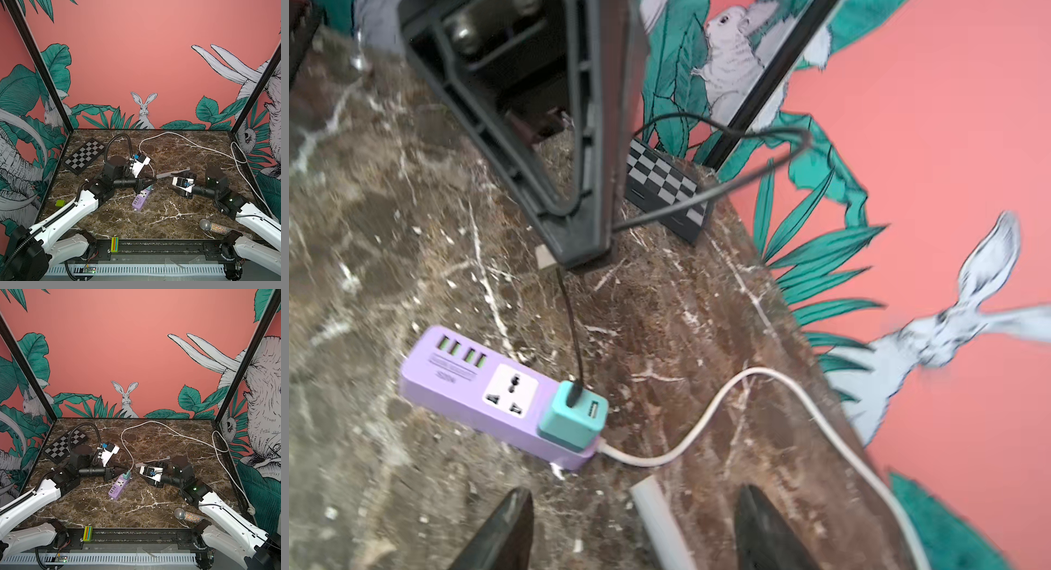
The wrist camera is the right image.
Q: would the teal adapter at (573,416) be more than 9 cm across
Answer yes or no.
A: No.
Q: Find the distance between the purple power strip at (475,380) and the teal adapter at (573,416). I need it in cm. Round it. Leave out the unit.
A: 9
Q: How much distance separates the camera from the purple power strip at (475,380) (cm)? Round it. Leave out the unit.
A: 28
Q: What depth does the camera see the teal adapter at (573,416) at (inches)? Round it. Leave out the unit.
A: 10
